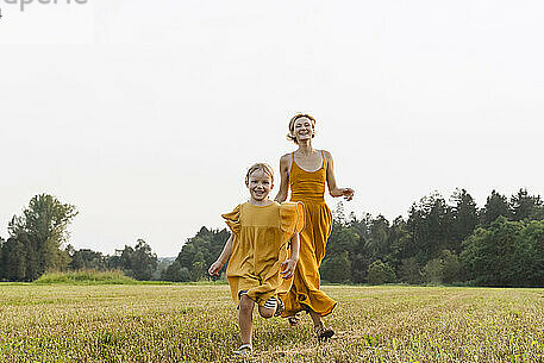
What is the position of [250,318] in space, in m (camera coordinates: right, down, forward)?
(-0.20, 1.26, 5.26)

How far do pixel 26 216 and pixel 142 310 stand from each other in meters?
62.5

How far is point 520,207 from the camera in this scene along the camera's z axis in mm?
77844

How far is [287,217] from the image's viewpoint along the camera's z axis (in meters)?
5.59

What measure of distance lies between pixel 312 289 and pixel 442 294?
13676 mm

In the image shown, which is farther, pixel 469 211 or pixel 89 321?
pixel 469 211

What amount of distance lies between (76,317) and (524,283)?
56.3 metres

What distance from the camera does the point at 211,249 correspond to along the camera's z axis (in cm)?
7929

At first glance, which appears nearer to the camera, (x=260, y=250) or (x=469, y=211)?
(x=260, y=250)

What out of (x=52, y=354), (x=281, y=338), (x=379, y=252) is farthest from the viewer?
(x=379, y=252)

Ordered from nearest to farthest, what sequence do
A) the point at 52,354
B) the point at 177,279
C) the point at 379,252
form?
1. the point at 52,354
2. the point at 177,279
3. the point at 379,252

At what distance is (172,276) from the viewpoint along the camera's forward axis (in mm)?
65870

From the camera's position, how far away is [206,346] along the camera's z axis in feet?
17.4

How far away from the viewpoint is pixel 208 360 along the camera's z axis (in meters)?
4.69

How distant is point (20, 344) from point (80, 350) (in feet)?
2.34

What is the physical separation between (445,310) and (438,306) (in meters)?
1.12

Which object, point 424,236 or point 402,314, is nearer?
point 402,314

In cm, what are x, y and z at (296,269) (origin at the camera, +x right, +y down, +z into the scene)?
(28, 100, 652)

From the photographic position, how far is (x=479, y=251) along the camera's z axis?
197 ft

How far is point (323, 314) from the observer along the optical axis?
6.46 m

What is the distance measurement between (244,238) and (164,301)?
764 centimetres

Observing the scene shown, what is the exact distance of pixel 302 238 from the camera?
6.66m

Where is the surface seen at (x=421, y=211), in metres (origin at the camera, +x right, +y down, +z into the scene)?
(20.26, 4.04, 77.69)
